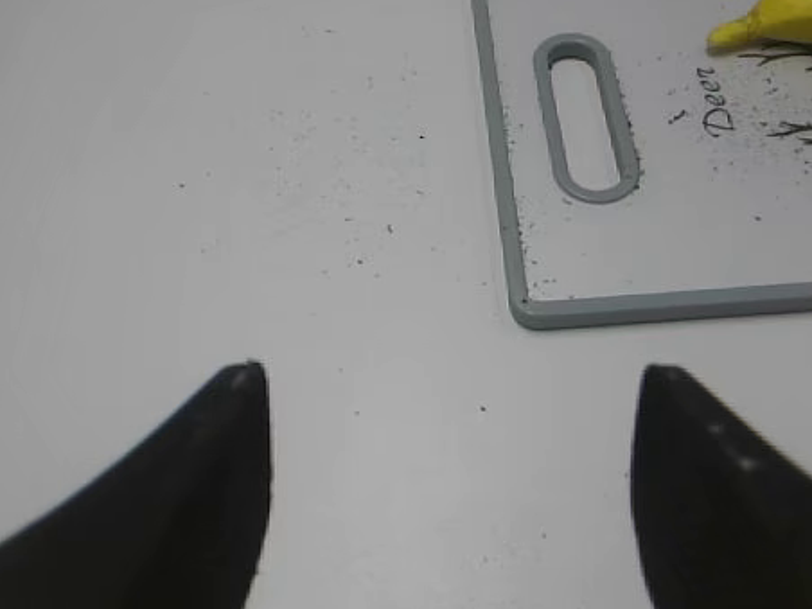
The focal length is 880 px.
Find the board and give the pixel.
=> (575, 306)
